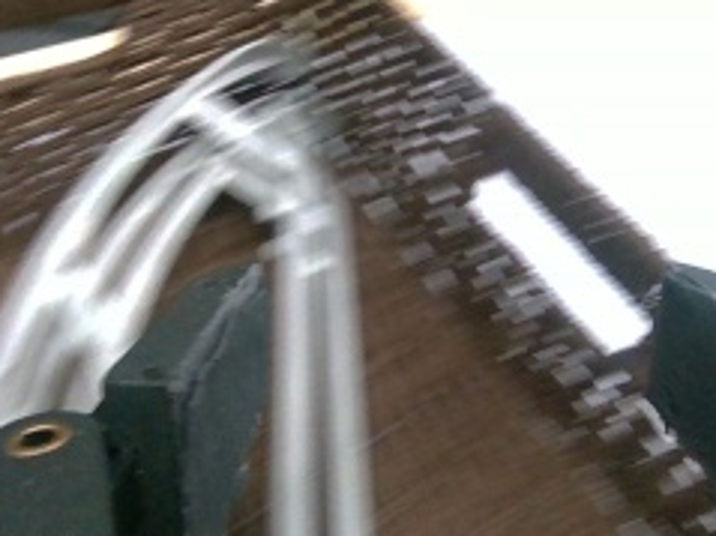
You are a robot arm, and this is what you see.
Prompt: Distance of the basket wall near (474, 268) from camera < 64 cm? (Y/N)
Response: Y

Prompt: distance from camera to the spot at (253, 148), in centimeters? Leave out the unit.
Response: 31.1

Prompt: Could you estimate how far the spot at (220, 94) is from the camera, in centimeters? Leave out the unit.
Response: 32.4

Prompt: The spot at (250, 489) is how far from the camera, in centimeters? Leave out the unit.
Response: 24.6

